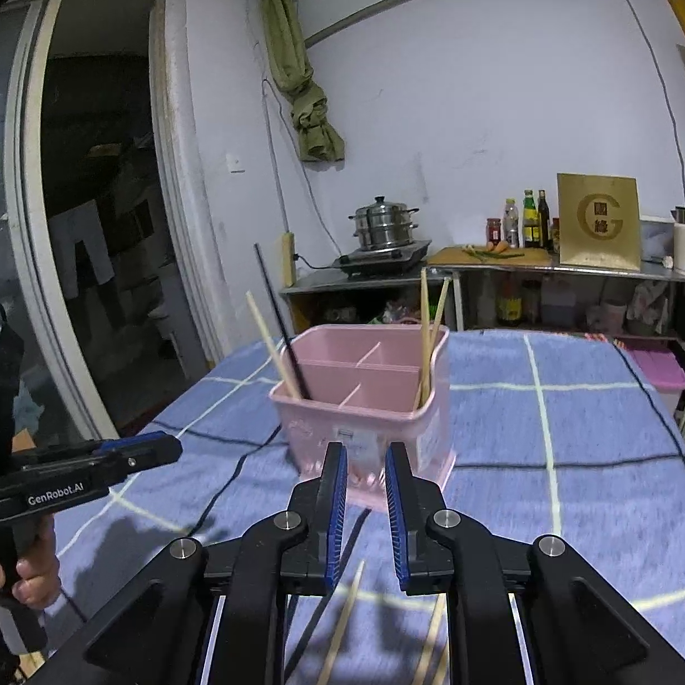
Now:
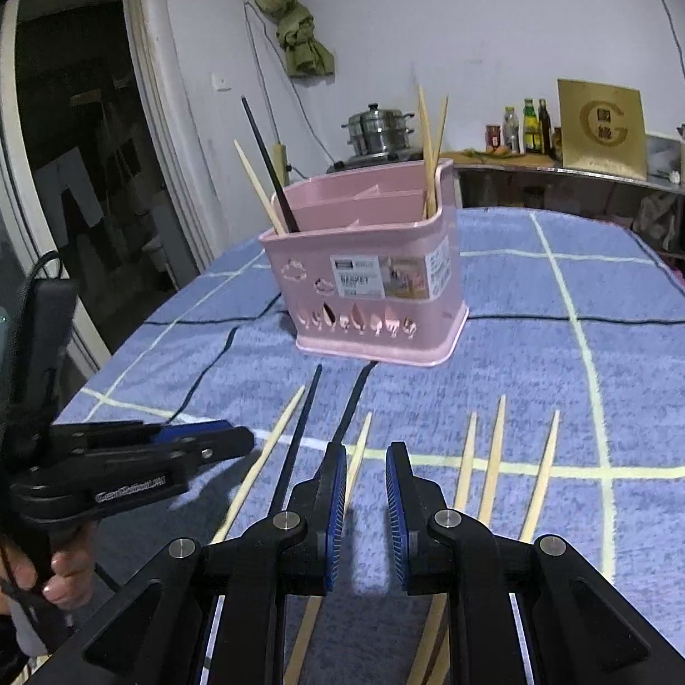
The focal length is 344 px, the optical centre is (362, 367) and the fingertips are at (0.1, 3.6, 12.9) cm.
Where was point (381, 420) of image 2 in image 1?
[372, 568]
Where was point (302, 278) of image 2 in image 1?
[308, 435]
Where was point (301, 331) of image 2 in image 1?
[305, 472]
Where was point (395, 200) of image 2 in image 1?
[394, 375]
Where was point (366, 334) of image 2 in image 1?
[362, 486]
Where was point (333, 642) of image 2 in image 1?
out of view
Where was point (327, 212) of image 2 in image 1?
[332, 374]
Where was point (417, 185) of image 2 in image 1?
[414, 361]
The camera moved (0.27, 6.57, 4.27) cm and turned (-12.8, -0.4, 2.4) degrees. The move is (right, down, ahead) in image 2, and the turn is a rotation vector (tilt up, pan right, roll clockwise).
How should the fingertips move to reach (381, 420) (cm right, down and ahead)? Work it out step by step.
Same point in image 1: (372, 568)
Lens distortion: too large to triangulate
Estimated depth ~ 22.4 cm
Right of the camera = (x - centre x) * depth / focal length = (381 - 362) * 22.4 / 344 = 1.2 cm
Down from the camera = (y - centre y) * depth / focal length = (420 - 367) * 22.4 / 344 = 3.5 cm
From the fingertips = (right, down, depth) - fingertips = (1.2, 3.5, 22.4) - (0.1, 3.6, 12.9) = (1.1, -0.1, 9.5) cm
Between the fingers? no
